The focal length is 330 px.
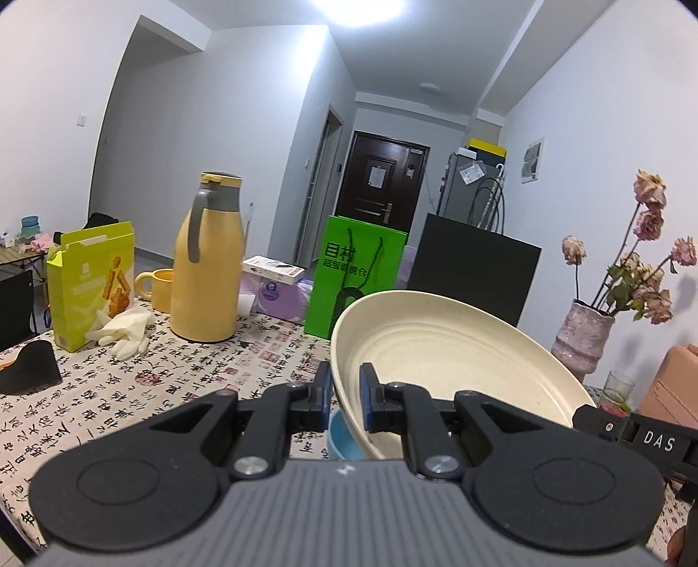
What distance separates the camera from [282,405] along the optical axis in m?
0.089

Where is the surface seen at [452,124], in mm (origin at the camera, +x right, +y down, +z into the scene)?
(1644, -2608, 4467)

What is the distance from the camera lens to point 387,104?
448.7cm

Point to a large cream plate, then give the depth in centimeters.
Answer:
[440, 358], 22.3 centimeters

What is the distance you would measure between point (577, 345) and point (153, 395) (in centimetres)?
87.8

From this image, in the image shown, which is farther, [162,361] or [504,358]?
[162,361]

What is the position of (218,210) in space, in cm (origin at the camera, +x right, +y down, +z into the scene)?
(-23.8, -14.8, 55.7)

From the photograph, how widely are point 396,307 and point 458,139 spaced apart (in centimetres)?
530.1

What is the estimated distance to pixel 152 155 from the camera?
3059mm

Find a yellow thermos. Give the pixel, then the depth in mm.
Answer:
(204, 262), 557 mm

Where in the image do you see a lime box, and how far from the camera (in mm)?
(89, 284), 447 mm

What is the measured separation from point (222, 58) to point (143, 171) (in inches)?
62.52

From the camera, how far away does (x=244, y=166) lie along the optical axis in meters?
2.938

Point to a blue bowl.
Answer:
(342, 438)

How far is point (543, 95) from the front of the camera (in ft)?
6.616

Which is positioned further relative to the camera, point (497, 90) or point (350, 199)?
point (350, 199)

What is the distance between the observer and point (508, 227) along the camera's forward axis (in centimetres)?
259.3

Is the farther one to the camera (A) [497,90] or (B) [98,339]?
(A) [497,90]

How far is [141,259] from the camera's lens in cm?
328.5

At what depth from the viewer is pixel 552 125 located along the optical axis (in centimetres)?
183.5

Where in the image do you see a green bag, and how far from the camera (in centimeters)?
(355, 271), 72.9 centimeters

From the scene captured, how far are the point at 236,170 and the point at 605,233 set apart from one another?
3.067 m

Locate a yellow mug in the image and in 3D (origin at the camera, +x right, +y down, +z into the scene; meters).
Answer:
(154, 286), at (-0.448, -0.010, 0.665)
